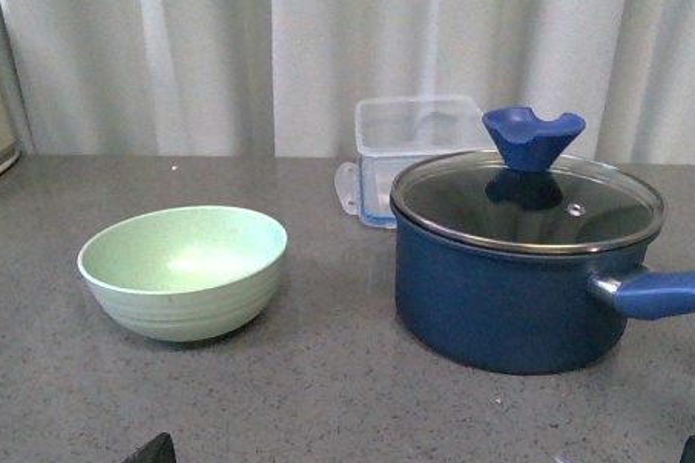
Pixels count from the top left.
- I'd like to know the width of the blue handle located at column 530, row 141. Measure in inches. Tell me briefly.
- Probably around 1.8 in.
